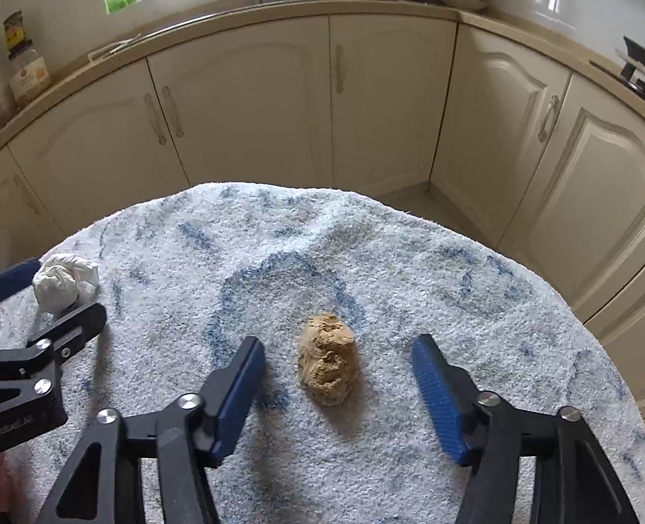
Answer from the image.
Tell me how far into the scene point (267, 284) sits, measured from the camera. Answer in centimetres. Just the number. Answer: 14.9
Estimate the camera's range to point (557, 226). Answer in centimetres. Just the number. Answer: 65.9
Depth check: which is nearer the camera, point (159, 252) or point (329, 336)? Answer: point (329, 336)
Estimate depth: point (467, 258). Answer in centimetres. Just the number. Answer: 15.2
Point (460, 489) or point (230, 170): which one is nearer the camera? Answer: point (460, 489)
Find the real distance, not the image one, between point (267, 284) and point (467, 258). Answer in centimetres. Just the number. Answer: 10.9
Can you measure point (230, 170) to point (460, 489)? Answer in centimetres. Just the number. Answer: 84.3
